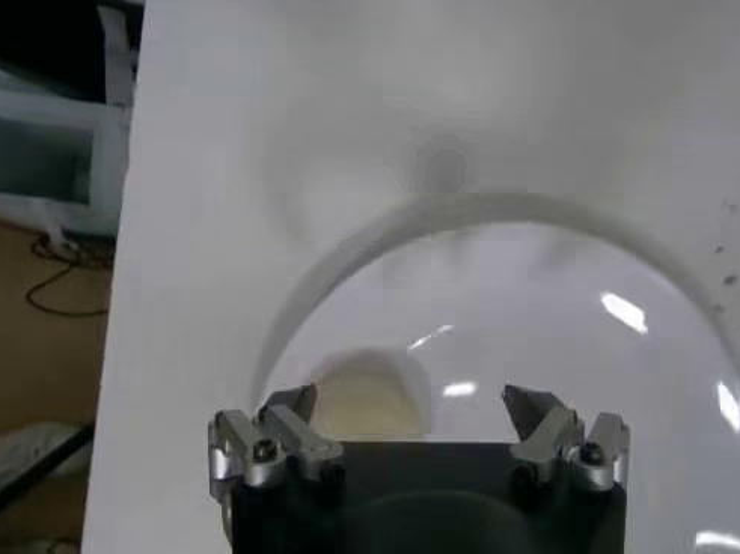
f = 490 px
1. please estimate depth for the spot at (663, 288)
About 29.9 centimetres.
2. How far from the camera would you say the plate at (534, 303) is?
Somewhere near 31.5 centimetres.
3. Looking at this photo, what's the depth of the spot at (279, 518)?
It's roughly 13.2 centimetres from the lens.
